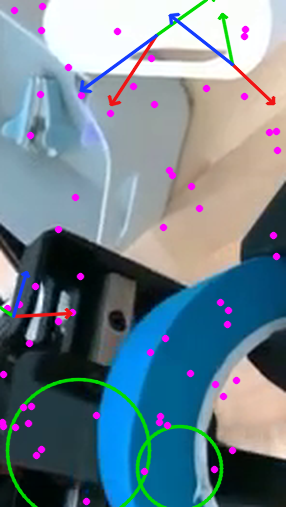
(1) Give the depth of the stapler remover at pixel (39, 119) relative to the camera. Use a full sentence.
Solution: In this image, the depth of the stapler remover at pixel (39, 119) is roughly 49.8 cm.
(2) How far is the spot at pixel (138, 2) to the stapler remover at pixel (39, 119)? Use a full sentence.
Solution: The Euclidean distance from the spot at pixel (138, 2) to the stapler remover at pixel (39, 119) measures 17.2 cm.
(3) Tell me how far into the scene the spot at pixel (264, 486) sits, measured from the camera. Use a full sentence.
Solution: The spot at pixel (264, 486) appears at a camera distance of 11.3 cm.
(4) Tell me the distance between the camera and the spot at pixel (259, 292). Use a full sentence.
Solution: Relative to the camera, the spot at pixel (259, 292) sits at a depth of 9.0 cm.
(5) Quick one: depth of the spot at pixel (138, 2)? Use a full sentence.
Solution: The camera sees the spot at pixel (138, 2) at a depth of 34.6 cm.
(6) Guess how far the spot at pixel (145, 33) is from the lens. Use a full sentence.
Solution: The spot at pixel (145, 33) lies at roughly 33.3 cm from the camera.
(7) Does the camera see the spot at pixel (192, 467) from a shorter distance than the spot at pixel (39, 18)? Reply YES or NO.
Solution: YES
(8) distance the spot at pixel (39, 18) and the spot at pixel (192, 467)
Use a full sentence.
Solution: The 3D distance between the spot at pixel (39, 18) and the spot at pixel (192, 467) comes to 36.0 cm.
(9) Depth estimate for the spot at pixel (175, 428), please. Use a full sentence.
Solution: Along the camera's viewing axis, the spot at pixel (175, 428) is 8.5 cm out.
